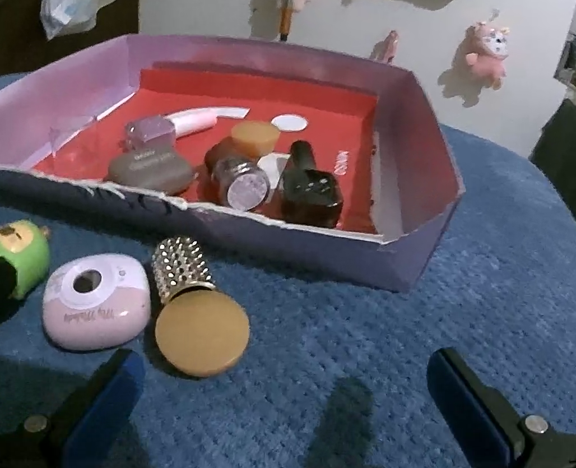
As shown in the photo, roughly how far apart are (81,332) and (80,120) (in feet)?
0.57

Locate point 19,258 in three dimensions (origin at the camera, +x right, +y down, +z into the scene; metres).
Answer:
(-0.126, 0.009, 0.125)

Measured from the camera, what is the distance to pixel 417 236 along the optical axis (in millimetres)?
144

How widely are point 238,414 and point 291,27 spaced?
4.432 ft

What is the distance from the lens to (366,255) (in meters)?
0.15

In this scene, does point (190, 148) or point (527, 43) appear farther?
point (527, 43)

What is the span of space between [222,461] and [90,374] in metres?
0.07

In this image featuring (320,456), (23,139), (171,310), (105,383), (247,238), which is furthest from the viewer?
(23,139)

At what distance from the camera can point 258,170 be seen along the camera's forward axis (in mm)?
194

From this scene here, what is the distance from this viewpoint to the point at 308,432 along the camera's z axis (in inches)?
4.57

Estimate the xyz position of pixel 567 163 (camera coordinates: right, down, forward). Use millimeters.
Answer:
(1061, -286, 966)

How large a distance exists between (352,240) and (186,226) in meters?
0.08

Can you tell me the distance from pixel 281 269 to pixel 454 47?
1.31 meters

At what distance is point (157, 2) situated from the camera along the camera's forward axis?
1.15 m

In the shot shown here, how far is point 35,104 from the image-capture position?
8.80 inches

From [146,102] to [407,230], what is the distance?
0.929 feet

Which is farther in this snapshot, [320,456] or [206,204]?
[206,204]

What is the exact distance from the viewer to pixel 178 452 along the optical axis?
10.3cm

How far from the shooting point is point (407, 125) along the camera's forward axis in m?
0.26

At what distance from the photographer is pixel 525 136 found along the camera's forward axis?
117.9cm

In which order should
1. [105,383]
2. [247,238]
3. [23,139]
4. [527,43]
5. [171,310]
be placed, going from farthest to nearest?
[527,43], [23,139], [247,238], [171,310], [105,383]

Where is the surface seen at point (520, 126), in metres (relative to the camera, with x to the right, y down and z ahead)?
(0.978, -0.468, 1.160)

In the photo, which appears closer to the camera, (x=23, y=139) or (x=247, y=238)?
(x=247, y=238)
